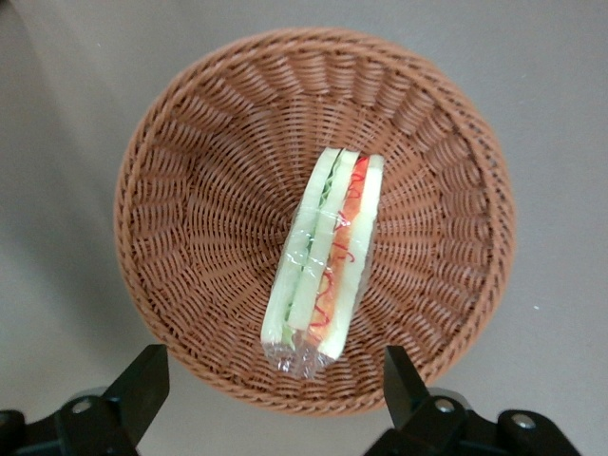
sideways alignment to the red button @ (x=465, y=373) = No red button in this image.
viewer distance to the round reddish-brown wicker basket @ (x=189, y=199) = 12.4 inches.
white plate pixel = Not in frame.
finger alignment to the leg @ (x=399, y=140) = Can't see any leg.
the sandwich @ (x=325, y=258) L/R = Right.
